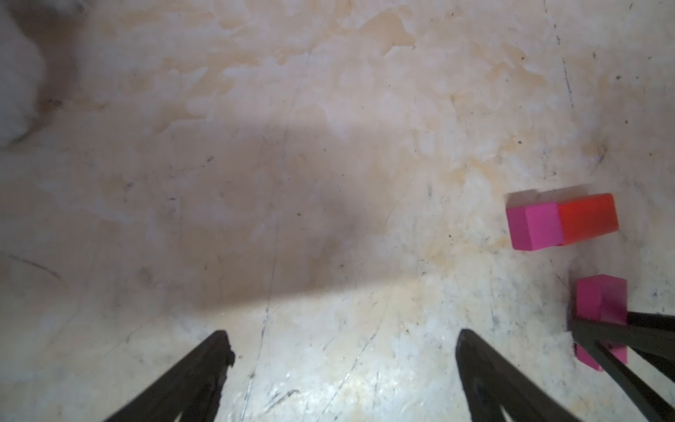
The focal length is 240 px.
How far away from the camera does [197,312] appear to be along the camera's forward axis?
12.8 cm

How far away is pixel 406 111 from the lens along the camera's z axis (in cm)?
16.6

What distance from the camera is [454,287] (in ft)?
0.543

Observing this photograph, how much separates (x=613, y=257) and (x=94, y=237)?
370mm

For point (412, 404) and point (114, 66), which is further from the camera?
point (412, 404)

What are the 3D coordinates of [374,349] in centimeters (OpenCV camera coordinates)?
(2.2, 8.3, 15.0)

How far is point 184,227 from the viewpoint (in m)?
0.130

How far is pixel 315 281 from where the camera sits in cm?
14.4

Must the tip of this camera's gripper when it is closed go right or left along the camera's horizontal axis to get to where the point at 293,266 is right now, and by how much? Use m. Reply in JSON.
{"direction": "left", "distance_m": 0.028}

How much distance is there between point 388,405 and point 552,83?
268 mm

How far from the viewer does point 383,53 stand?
0.542 feet

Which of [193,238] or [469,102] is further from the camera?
[469,102]

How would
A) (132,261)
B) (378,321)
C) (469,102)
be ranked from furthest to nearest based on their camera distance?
1. (469,102)
2. (378,321)
3. (132,261)

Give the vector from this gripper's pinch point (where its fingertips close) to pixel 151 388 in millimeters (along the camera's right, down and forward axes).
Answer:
(-53, -4, -30)

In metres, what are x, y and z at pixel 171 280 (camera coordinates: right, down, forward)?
(-0.090, 0.036, 0.127)

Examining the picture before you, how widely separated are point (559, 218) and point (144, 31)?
0.290 meters

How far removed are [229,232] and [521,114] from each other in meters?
0.232

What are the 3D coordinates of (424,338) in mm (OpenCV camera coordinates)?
(57, 81, 158)

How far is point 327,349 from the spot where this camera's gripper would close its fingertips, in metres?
0.056

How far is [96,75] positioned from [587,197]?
33.2 centimetres

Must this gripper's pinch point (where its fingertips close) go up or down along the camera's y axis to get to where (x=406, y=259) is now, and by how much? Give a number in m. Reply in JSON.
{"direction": "up", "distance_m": 0.018}

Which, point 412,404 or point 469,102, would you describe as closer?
point 412,404

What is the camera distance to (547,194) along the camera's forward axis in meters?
0.191

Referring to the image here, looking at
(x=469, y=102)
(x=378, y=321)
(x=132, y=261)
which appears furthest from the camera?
(x=469, y=102)

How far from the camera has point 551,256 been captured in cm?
18.7

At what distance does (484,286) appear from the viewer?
17.1 centimetres

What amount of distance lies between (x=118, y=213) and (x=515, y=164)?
263 mm
